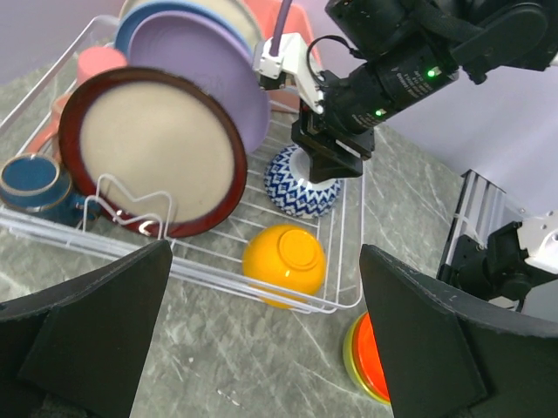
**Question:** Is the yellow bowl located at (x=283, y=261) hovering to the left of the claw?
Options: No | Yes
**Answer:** No

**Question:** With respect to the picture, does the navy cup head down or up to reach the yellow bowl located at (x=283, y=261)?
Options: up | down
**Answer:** down

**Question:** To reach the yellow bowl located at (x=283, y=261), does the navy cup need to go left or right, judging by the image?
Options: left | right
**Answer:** right

